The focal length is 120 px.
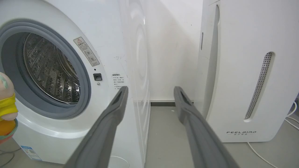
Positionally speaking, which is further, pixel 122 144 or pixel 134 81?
pixel 122 144

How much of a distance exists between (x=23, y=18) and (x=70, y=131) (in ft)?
1.309

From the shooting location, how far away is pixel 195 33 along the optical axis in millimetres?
704

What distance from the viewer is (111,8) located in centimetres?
24.1

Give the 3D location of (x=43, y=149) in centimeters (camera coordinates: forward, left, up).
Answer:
(50.6, 48.9, -31.0)

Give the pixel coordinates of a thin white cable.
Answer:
[257,154]

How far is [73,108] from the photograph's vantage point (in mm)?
403

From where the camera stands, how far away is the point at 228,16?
357mm

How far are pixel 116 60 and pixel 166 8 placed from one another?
0.572 metres

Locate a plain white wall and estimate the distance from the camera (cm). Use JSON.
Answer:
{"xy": [173, 46], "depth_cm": 75.3}

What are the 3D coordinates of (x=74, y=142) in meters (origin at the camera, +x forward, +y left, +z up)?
(0.447, 0.292, -0.238)

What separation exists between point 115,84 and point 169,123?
1.967 feet

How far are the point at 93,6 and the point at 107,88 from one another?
210mm

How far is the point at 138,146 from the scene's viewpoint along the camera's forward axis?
0.424 meters

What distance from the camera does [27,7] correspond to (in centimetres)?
27.0

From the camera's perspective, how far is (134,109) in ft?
1.163

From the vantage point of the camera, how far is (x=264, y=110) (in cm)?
48.6

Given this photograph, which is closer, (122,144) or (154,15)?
(122,144)

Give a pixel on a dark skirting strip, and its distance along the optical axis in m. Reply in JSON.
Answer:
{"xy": [161, 104], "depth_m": 0.970}

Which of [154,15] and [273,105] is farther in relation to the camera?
[154,15]

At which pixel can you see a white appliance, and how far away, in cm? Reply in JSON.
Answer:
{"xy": [245, 70], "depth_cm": 41.6}
